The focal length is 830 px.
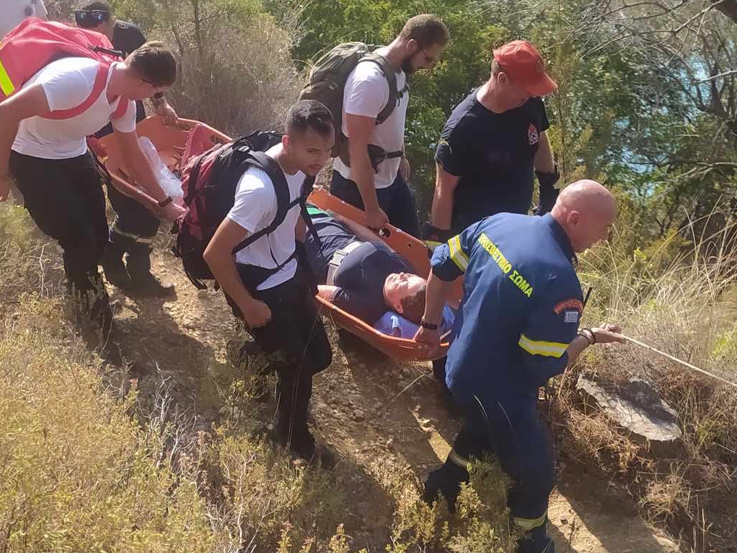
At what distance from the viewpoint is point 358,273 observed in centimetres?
368

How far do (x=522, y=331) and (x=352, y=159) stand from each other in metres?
1.44

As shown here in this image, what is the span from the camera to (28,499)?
93.8 inches

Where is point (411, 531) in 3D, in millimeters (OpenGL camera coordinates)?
(162, -984, -3278)

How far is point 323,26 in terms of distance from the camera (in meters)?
10.1

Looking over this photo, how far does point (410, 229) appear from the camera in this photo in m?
4.38

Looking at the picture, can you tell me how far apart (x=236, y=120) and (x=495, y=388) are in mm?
4761

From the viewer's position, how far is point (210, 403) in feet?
11.7

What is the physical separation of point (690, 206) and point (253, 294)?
794 centimetres

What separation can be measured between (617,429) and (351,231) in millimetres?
1566

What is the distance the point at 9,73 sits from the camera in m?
3.56

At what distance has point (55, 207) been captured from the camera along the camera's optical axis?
3526 mm

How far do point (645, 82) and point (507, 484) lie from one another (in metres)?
9.34

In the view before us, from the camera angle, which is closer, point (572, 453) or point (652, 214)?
point (572, 453)

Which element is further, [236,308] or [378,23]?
[378,23]

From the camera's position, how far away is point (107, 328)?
396cm

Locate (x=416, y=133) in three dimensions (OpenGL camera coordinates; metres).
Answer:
(0.62, 1.87, -10.78)

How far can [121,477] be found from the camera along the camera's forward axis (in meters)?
2.68

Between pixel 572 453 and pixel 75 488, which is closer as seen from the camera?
pixel 75 488

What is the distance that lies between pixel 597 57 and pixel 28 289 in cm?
570

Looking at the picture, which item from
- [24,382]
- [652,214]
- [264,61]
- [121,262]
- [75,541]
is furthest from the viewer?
[652,214]

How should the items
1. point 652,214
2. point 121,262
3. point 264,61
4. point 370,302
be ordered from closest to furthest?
point 370,302 < point 121,262 < point 264,61 < point 652,214

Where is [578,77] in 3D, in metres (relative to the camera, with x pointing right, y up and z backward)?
(2.49, 2.38, -9.86)
